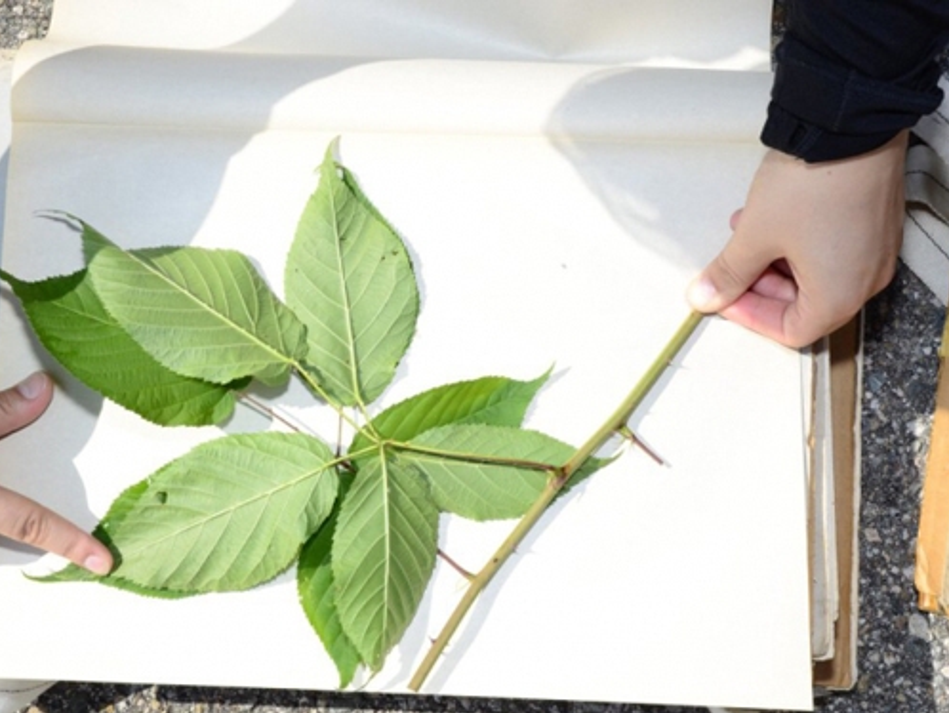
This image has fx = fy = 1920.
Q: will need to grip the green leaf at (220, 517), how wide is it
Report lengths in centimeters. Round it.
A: Approximately 7 cm.
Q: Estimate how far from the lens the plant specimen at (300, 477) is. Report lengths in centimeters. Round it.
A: Approximately 96 cm.
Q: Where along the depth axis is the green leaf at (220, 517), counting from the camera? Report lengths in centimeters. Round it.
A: Approximately 95 cm.
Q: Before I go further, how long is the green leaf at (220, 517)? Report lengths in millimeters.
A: Approximately 152 mm.
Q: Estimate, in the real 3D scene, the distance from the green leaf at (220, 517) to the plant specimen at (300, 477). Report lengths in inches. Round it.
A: Approximately 2 in.
